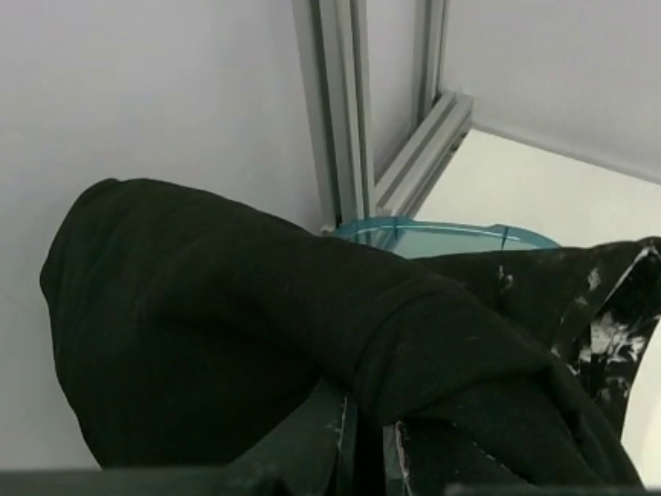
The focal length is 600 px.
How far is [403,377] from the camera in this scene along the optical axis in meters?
0.104

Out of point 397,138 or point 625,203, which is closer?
point 625,203

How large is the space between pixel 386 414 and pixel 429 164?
0.624 metres

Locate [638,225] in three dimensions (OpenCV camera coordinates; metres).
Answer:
(0.339, -0.025, 0.636)

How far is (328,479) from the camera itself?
70 mm

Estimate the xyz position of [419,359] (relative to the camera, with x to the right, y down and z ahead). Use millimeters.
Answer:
(16, 20, 107)

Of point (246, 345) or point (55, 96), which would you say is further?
point (55, 96)

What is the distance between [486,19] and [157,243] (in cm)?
61.6

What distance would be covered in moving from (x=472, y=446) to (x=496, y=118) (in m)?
0.739

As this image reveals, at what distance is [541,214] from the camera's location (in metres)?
0.656

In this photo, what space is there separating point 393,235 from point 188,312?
0.426 meters

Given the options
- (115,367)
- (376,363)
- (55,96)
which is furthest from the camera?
(55,96)

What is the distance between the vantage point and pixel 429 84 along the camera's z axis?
766mm

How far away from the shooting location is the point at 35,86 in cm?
29.0

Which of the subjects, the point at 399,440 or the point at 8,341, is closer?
the point at 399,440

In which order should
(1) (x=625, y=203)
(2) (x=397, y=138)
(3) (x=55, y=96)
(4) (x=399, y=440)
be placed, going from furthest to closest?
(2) (x=397, y=138), (1) (x=625, y=203), (3) (x=55, y=96), (4) (x=399, y=440)

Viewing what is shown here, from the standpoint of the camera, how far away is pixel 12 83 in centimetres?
28.0

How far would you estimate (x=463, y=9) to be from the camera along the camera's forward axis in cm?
69.4

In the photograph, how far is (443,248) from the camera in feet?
1.869

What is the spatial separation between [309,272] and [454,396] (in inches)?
1.81

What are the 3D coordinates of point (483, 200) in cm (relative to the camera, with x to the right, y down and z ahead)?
(17.5, -5.4, 67.8)

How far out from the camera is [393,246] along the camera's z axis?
0.573 metres

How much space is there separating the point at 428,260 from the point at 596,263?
134 millimetres
